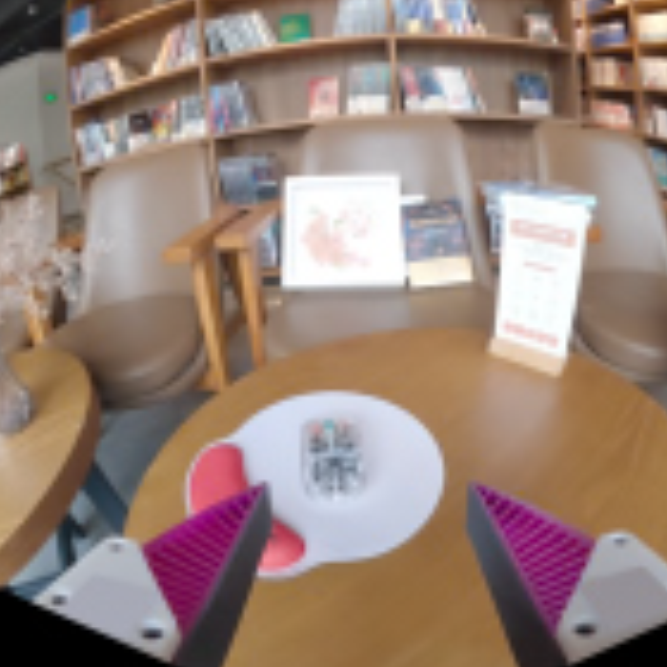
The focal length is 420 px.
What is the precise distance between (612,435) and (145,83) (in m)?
2.341

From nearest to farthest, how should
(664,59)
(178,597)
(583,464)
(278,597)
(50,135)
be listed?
(178,597)
(278,597)
(583,464)
(664,59)
(50,135)

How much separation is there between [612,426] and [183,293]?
3.527ft

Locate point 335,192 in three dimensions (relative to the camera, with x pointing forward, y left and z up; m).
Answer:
(1.036, -0.002, 0.362)

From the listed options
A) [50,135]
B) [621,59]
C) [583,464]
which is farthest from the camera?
[50,135]

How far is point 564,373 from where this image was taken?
483mm

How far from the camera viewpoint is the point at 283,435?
0.451 meters

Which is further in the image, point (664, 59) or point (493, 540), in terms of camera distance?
point (664, 59)

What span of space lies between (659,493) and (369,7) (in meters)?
2.011

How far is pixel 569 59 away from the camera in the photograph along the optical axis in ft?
4.765

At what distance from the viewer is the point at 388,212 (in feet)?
3.331

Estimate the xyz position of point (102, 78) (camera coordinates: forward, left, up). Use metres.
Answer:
(1.658, 1.293, 1.359)

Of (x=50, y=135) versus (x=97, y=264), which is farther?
(x=50, y=135)

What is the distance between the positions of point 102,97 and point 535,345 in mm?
2351

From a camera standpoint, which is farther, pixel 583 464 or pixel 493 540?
pixel 583 464

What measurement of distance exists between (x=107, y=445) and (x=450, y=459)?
126.1 centimetres

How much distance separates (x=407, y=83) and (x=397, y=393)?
65.74 inches

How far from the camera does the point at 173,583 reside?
86mm

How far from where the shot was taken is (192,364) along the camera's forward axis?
91.9cm

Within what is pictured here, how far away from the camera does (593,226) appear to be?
0.672m

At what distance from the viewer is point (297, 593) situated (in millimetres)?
288

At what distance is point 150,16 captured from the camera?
148.0 centimetres

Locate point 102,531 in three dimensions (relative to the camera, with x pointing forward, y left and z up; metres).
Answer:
(0.891, 0.631, -0.522)
